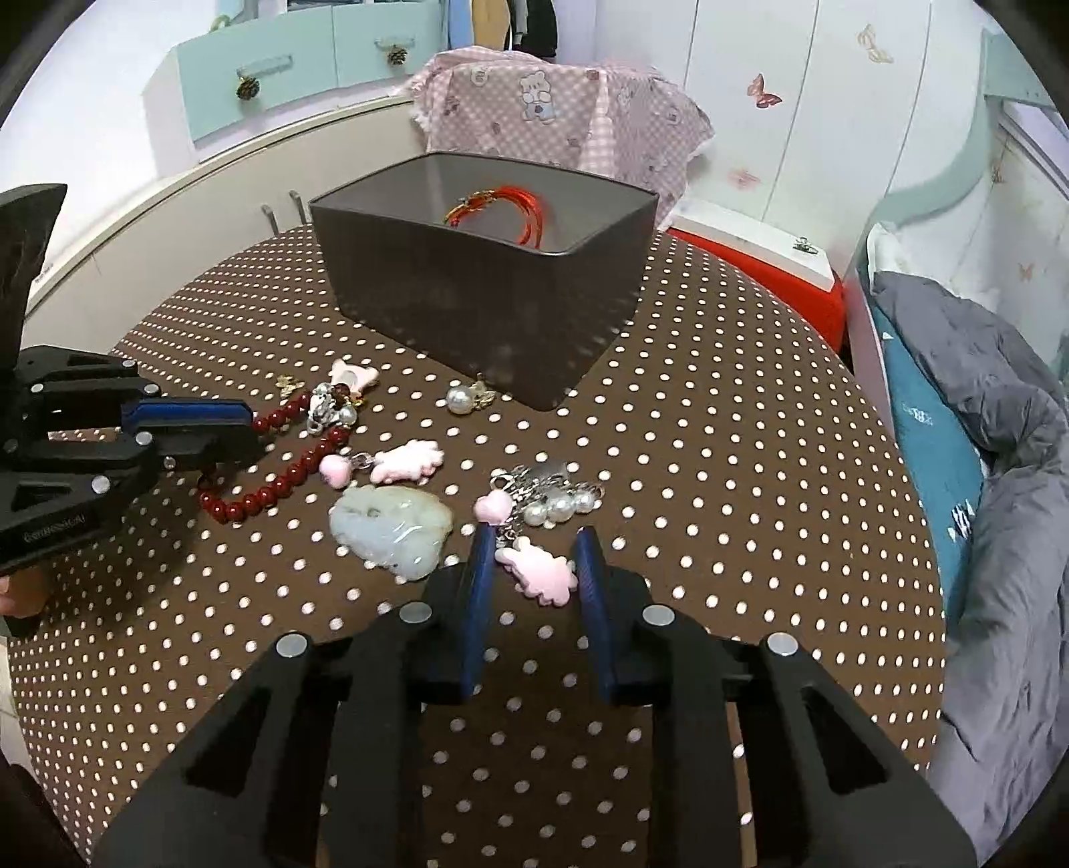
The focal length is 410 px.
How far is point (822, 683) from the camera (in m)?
0.050
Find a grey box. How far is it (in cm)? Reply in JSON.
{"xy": [468, 294], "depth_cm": 14.0}
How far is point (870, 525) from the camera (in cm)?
13.3
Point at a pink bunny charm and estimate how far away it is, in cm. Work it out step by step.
Position in the image: (543, 573)
Edges: (523, 592), (546, 551)
Size in pixels = sqrt((546 - 523)^2 + (592 - 551)^2) = 47 px
True size ≈ 1.4 cm
Depth = focal length * true size / size in pixels = 410 * 1.4 / 47 = 12.2 cm
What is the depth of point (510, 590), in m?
0.120
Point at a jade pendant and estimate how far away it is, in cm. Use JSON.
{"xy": [393, 528], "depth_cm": 12.3}
